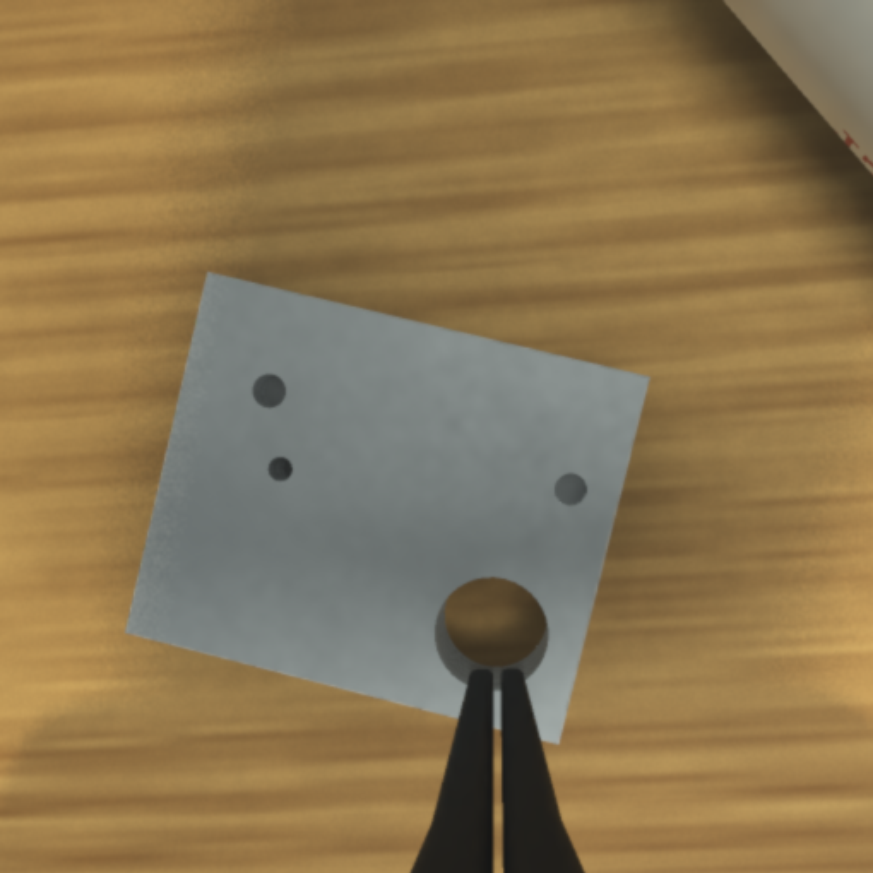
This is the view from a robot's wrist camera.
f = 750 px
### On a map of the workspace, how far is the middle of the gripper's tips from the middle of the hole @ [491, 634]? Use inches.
0.2 inches

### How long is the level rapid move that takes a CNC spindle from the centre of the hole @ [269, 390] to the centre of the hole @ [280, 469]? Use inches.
0.6 inches

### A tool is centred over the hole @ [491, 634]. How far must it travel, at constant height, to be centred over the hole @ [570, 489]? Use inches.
1.2 inches

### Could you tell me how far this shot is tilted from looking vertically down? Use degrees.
8 deg

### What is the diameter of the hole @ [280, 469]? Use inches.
0.2 inches

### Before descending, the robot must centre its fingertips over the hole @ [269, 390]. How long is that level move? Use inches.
2.5 inches

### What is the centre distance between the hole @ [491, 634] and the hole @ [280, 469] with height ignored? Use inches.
1.9 inches

